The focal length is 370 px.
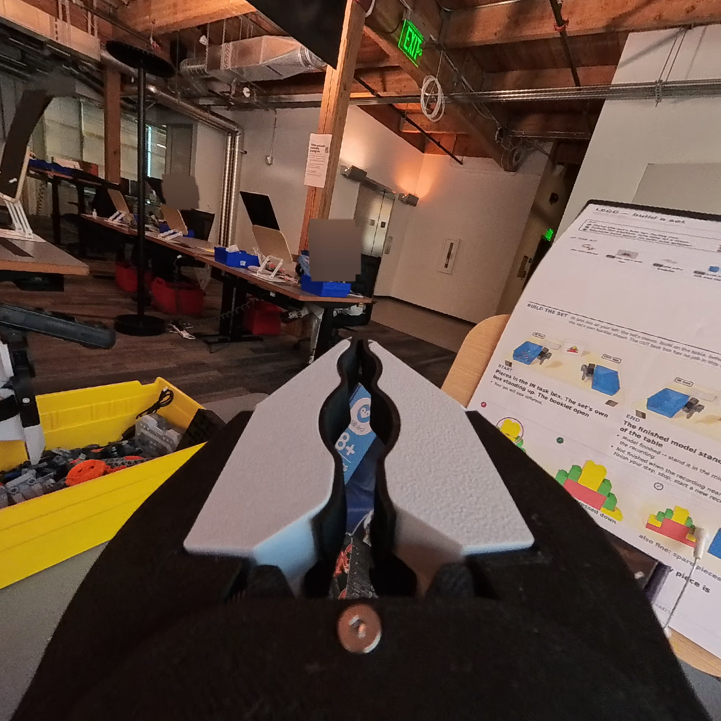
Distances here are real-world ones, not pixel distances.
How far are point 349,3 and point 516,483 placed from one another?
13.569ft

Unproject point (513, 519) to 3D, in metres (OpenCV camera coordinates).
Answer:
(0.029, 0.030, 0.067)

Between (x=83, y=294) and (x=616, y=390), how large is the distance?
4607 mm

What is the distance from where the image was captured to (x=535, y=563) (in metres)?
0.06

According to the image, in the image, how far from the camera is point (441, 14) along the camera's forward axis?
12.662 feet

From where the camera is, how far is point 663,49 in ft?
11.06

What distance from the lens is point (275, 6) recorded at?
2.61 m

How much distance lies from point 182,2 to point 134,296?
358.2 cm

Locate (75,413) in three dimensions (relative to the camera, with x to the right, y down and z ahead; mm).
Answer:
(-406, 79, 528)

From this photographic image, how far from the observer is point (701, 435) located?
0.32m

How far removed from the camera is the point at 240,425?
91 mm

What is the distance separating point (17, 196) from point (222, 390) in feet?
4.38

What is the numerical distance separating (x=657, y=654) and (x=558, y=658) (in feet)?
0.05

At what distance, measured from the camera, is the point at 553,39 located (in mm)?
3877

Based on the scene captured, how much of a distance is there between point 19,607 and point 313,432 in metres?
0.45

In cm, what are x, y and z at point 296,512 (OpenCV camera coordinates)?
(-1.2, 2.9, 6.9)

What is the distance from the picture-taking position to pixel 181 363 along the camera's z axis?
2689mm

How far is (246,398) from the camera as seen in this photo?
833 millimetres
